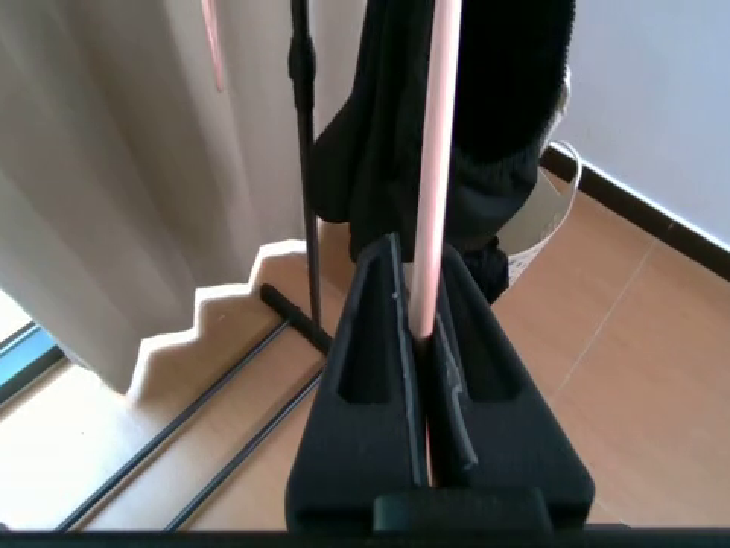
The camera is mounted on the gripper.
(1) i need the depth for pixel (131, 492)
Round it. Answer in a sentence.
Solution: It's about 4 ft away.
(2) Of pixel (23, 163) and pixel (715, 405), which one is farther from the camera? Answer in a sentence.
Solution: Pixel (715, 405), it's more distant.
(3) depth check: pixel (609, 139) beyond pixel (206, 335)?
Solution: yes
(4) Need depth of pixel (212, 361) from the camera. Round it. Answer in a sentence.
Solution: I'd estimate 4 ft.
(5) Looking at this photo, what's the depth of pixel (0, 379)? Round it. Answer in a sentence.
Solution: It's about 4 ft away.
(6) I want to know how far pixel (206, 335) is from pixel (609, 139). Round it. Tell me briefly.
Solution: Estimated: 4 ft.
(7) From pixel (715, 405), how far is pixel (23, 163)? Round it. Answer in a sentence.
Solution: I'd say 5 ft.
